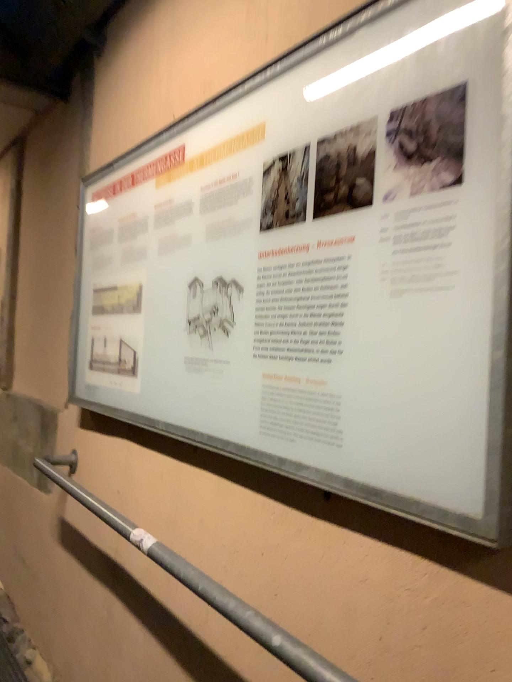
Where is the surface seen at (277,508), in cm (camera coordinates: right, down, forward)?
(5, 37, 121)

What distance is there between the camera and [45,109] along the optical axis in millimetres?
3018

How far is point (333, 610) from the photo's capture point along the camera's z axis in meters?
1.03

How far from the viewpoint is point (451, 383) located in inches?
33.3

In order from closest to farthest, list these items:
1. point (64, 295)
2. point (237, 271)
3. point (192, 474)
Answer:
point (237, 271), point (192, 474), point (64, 295)

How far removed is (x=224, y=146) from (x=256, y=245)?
0.33 meters

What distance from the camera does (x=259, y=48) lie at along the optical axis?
1.41m

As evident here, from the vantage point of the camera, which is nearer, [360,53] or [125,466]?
[360,53]

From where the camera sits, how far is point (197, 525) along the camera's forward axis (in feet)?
4.87

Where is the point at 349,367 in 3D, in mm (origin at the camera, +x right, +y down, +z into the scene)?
(171, 62, 1023)

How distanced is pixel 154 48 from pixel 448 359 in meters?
1.61

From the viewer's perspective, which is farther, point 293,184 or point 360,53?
point 293,184

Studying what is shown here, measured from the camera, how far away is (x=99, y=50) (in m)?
2.39

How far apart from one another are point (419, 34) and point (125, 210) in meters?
1.31

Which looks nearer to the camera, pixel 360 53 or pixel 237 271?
pixel 360 53

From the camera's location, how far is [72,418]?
98.9 inches

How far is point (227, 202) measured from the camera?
1416 mm

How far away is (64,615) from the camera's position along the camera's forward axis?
2281 millimetres

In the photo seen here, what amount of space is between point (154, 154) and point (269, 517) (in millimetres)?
1172

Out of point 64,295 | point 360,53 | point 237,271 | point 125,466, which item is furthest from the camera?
point 64,295

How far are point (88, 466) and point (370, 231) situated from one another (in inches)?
66.4

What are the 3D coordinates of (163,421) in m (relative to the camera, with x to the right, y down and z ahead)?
(-0.27, 0.25, 1.65)

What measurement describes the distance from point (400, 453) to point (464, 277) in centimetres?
30
